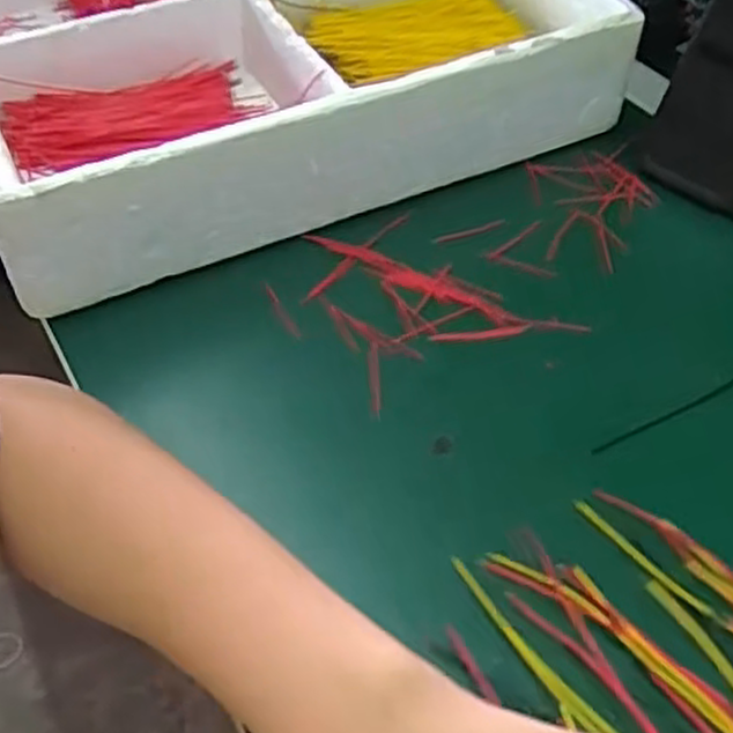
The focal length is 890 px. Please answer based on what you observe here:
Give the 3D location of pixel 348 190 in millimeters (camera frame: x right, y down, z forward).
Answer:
(-10, -99, 492)

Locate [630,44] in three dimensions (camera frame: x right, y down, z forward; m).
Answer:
(0.154, -0.188, 0.512)

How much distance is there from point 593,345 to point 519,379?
47mm

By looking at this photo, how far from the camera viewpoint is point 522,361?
0.432 meters

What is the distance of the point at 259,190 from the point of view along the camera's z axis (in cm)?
46.4

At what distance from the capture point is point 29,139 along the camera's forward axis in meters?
0.505

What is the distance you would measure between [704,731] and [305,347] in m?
0.237

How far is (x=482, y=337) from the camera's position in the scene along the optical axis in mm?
446

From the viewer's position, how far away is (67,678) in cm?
116.0

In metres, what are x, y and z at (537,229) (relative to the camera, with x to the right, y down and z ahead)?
(0.096, -0.077, 0.496)

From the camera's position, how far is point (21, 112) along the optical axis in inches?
20.38

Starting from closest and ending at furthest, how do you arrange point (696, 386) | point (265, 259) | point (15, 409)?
point (15, 409)
point (696, 386)
point (265, 259)

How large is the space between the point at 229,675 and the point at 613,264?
0.308 m

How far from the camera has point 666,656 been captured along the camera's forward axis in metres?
0.329

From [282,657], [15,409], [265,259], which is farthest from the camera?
[265,259]

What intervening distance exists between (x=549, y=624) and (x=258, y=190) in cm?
26.0

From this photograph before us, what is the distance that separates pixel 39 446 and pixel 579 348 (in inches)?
10.09

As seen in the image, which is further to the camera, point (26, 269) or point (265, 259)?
point (265, 259)

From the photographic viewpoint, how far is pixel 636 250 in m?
0.492

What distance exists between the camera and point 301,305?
18.06 inches

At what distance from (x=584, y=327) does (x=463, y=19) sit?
0.791 feet

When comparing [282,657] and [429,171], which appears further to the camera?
[429,171]
